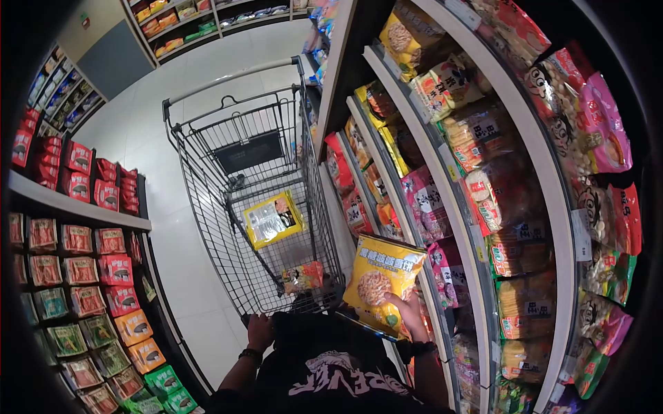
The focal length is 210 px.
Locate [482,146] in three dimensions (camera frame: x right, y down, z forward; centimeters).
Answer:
(33.2, -13.3, 37.2)

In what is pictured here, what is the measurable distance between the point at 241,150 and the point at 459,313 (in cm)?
105.0

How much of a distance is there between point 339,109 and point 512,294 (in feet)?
3.02

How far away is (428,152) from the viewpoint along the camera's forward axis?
18.40 inches

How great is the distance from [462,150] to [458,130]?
0.05m

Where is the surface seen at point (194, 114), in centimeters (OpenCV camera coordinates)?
(-113.9, -75.4, 136.1)

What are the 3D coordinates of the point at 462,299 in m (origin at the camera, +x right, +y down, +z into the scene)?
(0.433, 0.312, 0.564)

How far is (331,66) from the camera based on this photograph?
2.071ft

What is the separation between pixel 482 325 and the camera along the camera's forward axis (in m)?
0.40

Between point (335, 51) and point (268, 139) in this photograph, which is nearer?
point (335, 51)

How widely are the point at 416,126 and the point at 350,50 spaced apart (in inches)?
12.96

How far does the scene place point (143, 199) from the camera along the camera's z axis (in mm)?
1156

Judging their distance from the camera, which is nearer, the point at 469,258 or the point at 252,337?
the point at 469,258

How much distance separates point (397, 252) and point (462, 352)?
543 mm

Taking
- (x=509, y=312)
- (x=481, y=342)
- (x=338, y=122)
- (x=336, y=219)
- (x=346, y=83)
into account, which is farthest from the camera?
(x=336, y=219)

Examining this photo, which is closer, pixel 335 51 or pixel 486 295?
pixel 486 295

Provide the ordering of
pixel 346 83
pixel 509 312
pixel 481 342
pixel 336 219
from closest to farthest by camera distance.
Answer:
pixel 509 312, pixel 481 342, pixel 346 83, pixel 336 219

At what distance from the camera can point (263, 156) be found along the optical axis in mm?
812

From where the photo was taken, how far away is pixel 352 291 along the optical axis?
523 millimetres

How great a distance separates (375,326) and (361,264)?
0.17 m

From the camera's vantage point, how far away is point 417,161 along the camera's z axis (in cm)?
71.9

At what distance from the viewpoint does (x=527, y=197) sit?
0.34 meters

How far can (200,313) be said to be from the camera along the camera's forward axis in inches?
73.91
